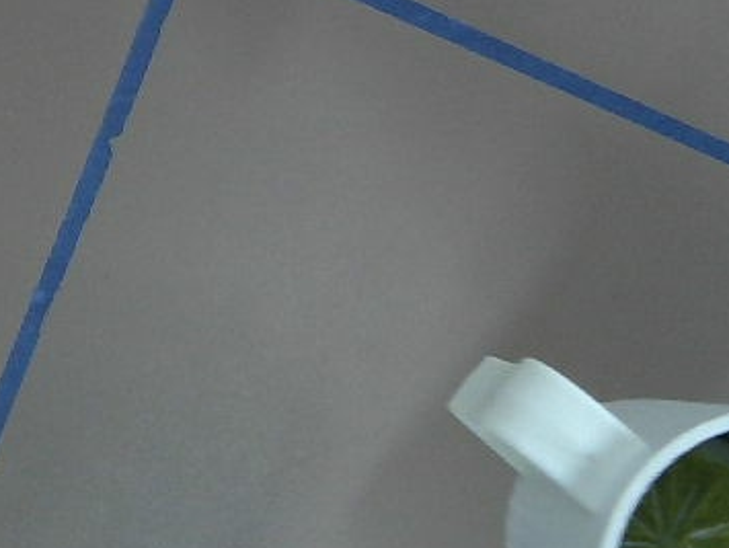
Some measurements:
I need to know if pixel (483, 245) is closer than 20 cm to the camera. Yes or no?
No.

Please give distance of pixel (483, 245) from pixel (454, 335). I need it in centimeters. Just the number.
5.2

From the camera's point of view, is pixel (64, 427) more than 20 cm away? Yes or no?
Yes.

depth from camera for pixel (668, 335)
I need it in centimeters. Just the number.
53.4

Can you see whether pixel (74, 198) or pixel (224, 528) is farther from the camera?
pixel (224, 528)

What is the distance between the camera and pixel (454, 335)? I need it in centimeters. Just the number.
50.2

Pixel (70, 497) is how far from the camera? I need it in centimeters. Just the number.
49.3

